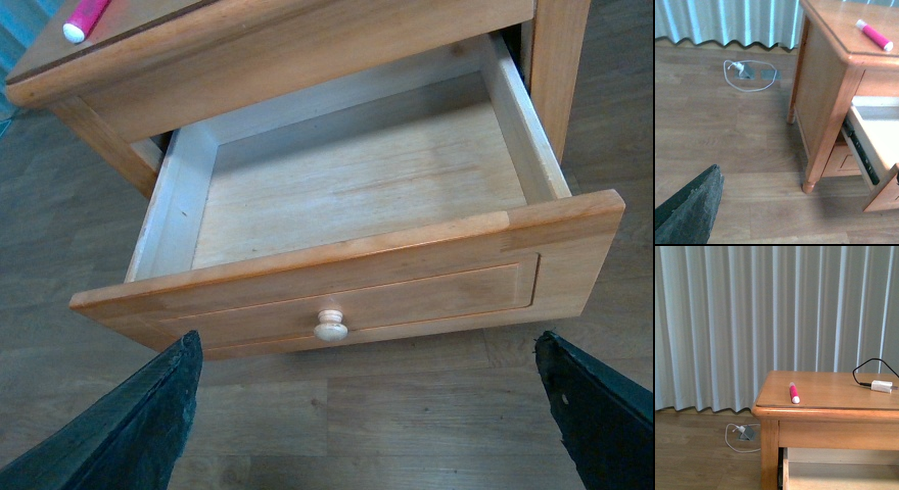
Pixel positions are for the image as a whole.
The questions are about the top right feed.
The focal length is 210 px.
[INFO] pre-approach TCP alignment for the marker seen at (874, 35): 6 inches to the right, 1 inch up
[INFO] end effector advance needed to reach the marker seen at (874, 35): 15 inches
